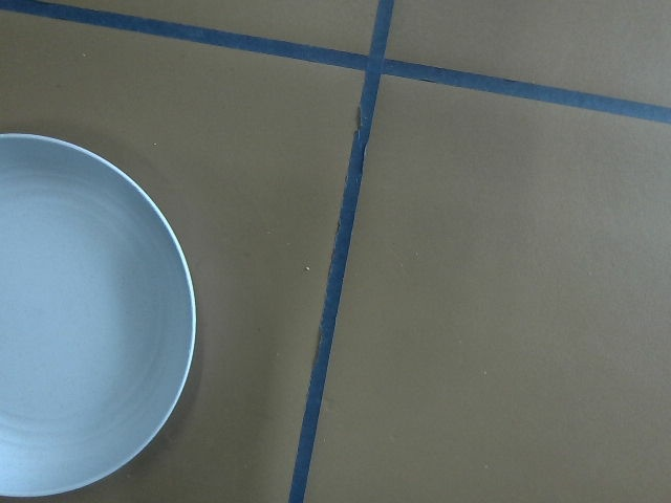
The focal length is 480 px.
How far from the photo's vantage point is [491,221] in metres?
0.32

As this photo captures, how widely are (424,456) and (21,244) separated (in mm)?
302

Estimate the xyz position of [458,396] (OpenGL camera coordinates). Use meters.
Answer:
(0.082, -0.099, -0.327)

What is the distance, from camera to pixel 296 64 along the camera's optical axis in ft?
1.05

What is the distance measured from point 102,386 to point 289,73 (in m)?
0.24

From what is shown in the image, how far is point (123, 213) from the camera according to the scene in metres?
0.31

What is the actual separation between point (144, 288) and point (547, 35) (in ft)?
1.03

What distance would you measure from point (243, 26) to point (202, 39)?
2.8 cm

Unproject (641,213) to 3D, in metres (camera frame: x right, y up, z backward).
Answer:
(0.202, 0.024, -0.321)

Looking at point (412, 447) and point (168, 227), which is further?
point (412, 447)

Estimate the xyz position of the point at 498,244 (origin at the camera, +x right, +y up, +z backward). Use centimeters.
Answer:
(10.8, 0.3, -32.3)

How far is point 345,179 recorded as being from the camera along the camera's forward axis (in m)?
0.32

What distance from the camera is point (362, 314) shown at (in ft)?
1.07

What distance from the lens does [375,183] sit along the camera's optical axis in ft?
1.06

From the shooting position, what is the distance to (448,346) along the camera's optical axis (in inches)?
12.84

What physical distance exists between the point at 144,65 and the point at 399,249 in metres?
0.21

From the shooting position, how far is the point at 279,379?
1.078 ft

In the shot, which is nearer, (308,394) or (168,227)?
(168,227)

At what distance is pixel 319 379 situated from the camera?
328mm

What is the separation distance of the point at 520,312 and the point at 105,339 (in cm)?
27.7
